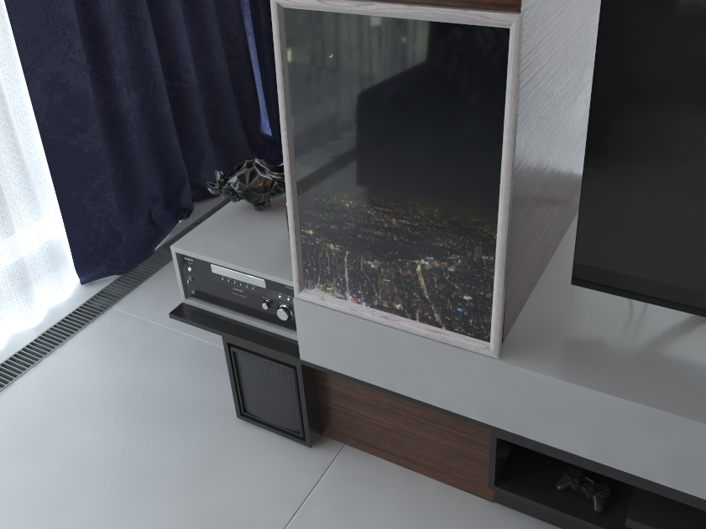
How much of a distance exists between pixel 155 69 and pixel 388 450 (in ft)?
5.40

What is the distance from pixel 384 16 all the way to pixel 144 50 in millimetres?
1628

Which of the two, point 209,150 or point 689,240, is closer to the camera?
point 689,240

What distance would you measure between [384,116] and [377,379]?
652 mm

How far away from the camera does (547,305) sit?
168 cm

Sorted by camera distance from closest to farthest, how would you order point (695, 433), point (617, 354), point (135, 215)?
point (695, 433) → point (617, 354) → point (135, 215)

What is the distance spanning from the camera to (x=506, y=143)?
1297mm

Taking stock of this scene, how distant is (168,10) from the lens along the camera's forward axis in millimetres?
2727

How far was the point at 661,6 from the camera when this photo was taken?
47.9 inches

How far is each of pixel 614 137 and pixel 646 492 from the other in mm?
779

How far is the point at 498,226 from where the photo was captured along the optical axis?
1397mm

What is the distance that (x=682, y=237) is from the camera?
1419mm

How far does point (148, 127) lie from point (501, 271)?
1869mm

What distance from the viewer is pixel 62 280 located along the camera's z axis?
2.68 meters

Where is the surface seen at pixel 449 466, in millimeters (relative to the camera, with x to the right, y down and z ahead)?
(238, 497, 1877)

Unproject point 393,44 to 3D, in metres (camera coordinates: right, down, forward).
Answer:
(0.07, -0.40, 1.32)

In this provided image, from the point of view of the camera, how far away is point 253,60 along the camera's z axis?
3343 mm

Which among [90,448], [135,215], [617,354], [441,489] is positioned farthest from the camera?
[135,215]

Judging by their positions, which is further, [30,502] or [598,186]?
[30,502]

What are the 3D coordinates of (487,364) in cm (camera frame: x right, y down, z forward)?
(28, 21, 156)

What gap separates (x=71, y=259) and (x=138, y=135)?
1.73ft

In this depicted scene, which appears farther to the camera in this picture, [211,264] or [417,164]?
[211,264]

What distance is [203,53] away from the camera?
9.88 feet
